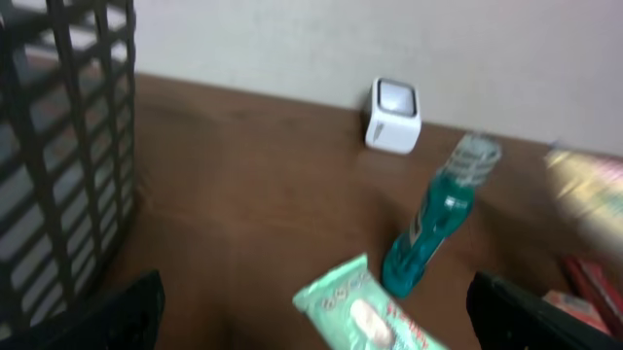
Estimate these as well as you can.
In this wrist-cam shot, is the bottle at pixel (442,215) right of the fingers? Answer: yes
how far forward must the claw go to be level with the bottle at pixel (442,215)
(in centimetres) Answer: 15.4 cm
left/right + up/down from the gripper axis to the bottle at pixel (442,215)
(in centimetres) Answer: 10.9 cm right, 7.5 cm down
